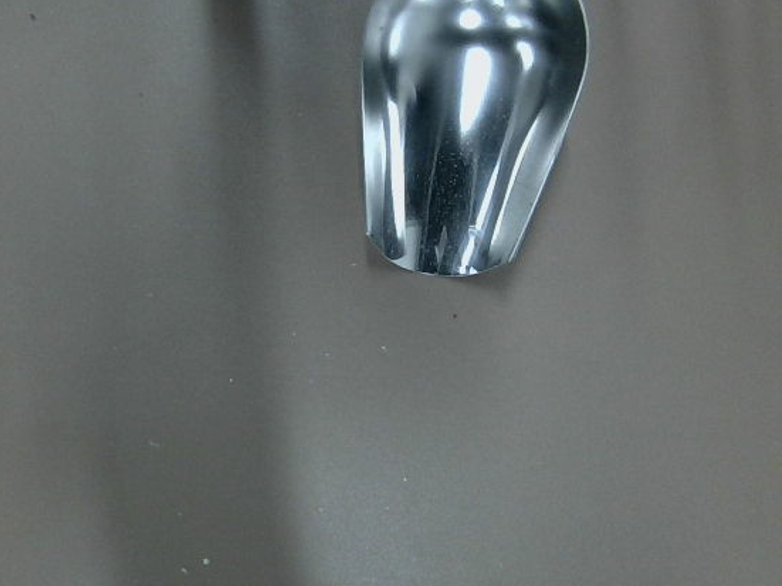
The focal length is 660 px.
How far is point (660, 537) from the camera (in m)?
0.32
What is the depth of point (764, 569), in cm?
31.8
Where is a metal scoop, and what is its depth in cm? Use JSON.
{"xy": [476, 39], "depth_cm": 29.2}
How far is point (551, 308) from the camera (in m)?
0.32
